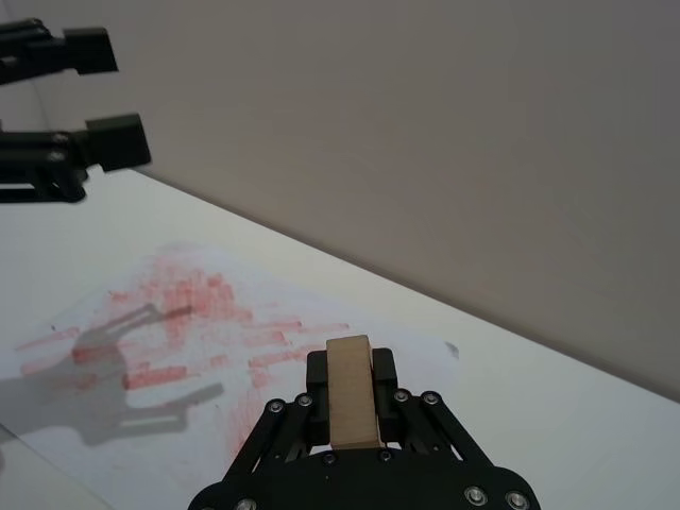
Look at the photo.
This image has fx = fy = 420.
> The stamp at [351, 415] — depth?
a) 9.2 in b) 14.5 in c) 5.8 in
c) 5.8 in
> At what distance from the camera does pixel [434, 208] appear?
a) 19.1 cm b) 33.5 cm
b) 33.5 cm
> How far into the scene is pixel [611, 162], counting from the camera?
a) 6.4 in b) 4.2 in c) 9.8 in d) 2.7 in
c) 9.8 in
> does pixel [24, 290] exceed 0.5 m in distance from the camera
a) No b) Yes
a) No
